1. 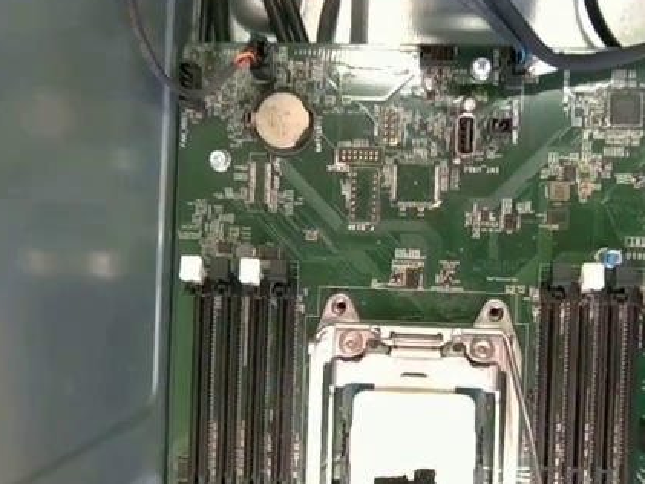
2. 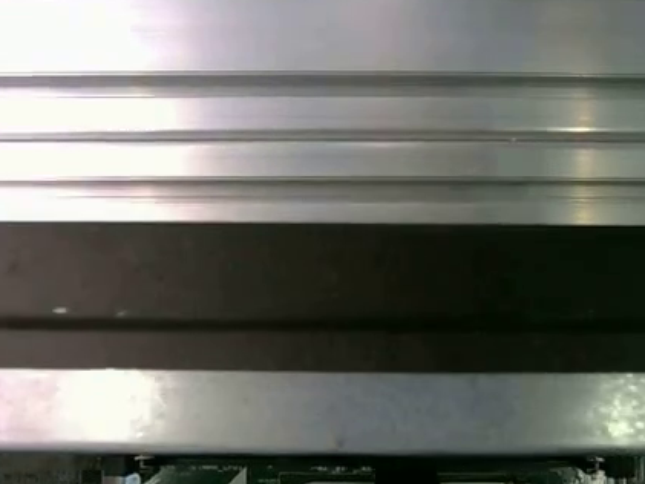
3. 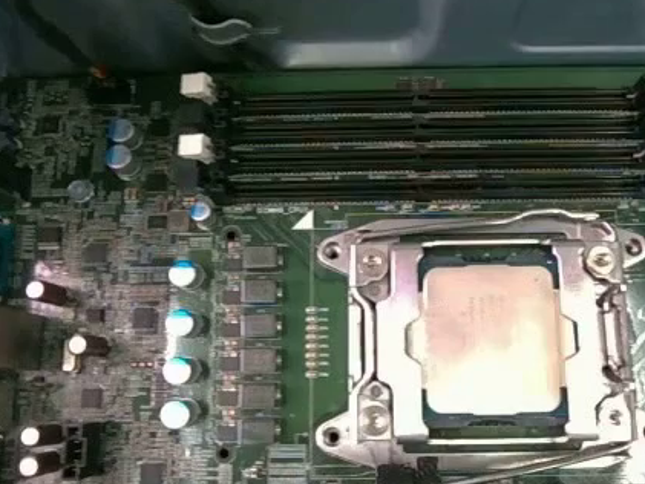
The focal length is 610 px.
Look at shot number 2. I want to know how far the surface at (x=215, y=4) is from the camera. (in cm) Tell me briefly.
Maybe 24.0 cm.

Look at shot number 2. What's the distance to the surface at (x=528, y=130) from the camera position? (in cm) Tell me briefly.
23.2 cm from the camera.

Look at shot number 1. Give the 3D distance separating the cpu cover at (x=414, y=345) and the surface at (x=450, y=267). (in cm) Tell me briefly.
roughly 3.1 cm

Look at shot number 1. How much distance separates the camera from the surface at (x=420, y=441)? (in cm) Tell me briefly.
Close to 20.7 cm.

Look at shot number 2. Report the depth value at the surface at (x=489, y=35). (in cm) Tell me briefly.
Roughly 23.2 cm.

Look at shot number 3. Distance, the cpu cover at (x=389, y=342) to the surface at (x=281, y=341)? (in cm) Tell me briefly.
About 3.3 cm apart.

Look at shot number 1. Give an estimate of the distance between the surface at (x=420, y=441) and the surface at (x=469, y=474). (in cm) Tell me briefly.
Roughly 2.0 cm.

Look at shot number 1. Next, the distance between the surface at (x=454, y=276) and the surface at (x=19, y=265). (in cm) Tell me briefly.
Best guess: 13.7 cm.

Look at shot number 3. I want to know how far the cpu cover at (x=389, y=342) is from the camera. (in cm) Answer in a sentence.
That's 17.7 cm.

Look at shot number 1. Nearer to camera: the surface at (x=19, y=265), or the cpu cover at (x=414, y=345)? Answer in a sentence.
The surface at (x=19, y=265) is nearer.

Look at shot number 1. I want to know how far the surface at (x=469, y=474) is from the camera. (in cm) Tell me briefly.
Depth: 20.5 cm.

